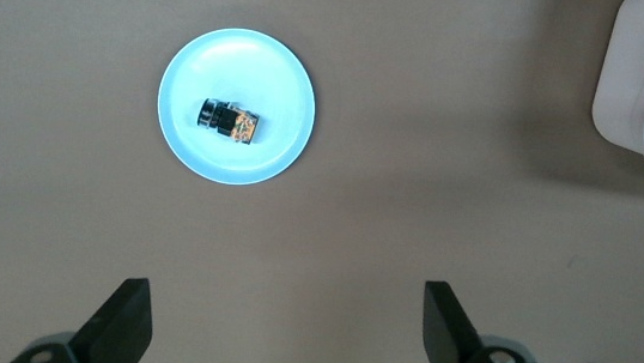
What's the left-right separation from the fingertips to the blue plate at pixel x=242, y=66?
The lateral shift required before the jaws line up with the blue plate is 7.8 cm to the left.

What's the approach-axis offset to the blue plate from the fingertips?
For the fingertips to be even with the blue plate, the arm must advance 40.0 cm.

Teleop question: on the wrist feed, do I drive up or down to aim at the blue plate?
For the fingers to point right at the blue plate, the wrist-cam view says move up.

